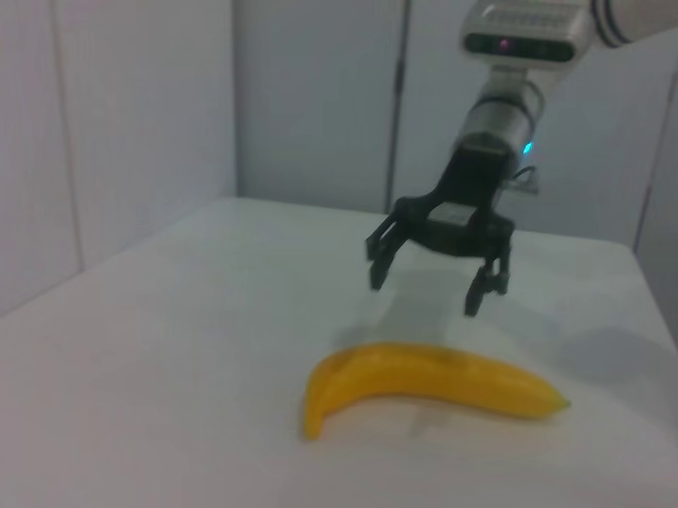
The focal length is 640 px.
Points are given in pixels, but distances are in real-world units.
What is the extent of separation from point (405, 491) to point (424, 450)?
0.044m

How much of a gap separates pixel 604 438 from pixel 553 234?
1.778 feet

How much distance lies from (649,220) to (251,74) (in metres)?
0.632

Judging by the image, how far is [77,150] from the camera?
0.701 meters

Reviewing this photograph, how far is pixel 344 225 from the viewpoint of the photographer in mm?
897

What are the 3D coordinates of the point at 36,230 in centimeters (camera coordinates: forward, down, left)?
(65.9, -2.7, 29.9)

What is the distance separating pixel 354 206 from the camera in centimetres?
104.2

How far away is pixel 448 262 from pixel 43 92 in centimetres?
47.5

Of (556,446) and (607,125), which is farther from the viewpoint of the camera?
(607,125)

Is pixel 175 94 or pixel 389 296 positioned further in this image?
pixel 175 94

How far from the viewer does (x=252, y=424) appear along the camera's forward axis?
18.60 inches

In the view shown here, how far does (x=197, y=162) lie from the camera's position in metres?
0.950

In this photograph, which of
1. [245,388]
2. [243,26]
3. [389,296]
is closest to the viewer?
[245,388]

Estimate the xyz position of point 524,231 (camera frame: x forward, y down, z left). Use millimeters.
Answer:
(973, -39, -290)

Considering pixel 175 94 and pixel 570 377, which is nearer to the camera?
pixel 570 377

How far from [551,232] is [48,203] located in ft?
2.243

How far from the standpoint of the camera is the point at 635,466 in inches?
17.15

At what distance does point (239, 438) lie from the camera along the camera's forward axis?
0.458 meters

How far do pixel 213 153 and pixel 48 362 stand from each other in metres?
0.510

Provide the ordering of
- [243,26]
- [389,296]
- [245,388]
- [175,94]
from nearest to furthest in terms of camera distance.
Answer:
[245,388], [389,296], [175,94], [243,26]

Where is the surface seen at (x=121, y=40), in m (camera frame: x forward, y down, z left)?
(0.750, -0.250, 0.242)

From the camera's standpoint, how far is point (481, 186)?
0.491 meters

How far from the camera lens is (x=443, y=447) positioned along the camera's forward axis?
451 millimetres
